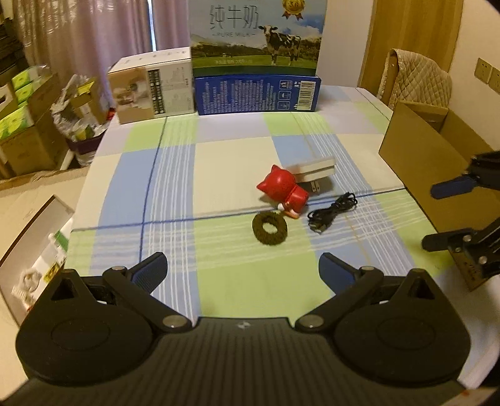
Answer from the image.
If each were laid down on its own shelf, which would need the longer shelf, the blue box at (230, 93) or the brown hair scrunchie?
Options: the blue box | the brown hair scrunchie
-> the blue box
Would a photo of the blue box at (230, 93) taken from the same distance as one of the brown hair scrunchie show it smaller?
Options: yes | no
-> no
